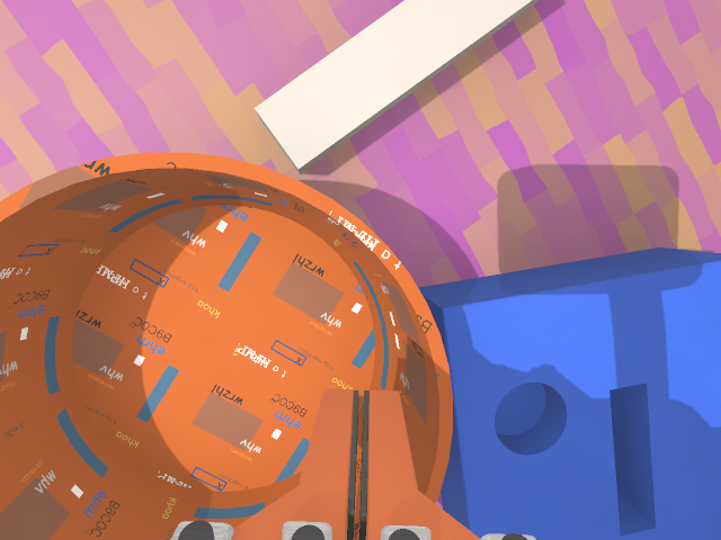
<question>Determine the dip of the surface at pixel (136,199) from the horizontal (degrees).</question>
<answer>82</answer>
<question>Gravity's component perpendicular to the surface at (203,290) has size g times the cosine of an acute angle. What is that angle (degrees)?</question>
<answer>0</answer>
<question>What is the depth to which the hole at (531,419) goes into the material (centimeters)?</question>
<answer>1.4</answer>
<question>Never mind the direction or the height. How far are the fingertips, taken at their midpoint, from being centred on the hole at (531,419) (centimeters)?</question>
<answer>6.8</answer>
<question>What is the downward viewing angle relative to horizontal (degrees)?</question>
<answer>80</answer>
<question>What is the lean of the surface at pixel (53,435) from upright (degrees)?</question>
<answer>12</answer>
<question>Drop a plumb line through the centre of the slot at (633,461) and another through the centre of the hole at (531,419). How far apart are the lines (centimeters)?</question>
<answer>4.1</answer>
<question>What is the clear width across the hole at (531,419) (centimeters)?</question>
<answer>2.5</answer>
